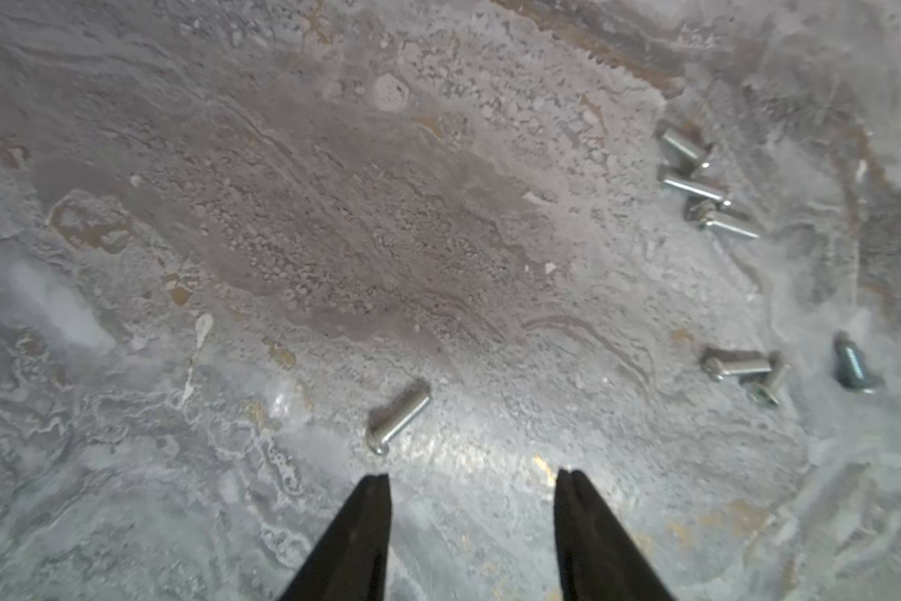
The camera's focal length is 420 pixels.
Q: Where does the lone screw sit, left or right, with respect to the gripper?
A: right
Q: what's the forward distance to the lone screw from the fingertips along the tool axis
I need it in metres.
A: 0.054
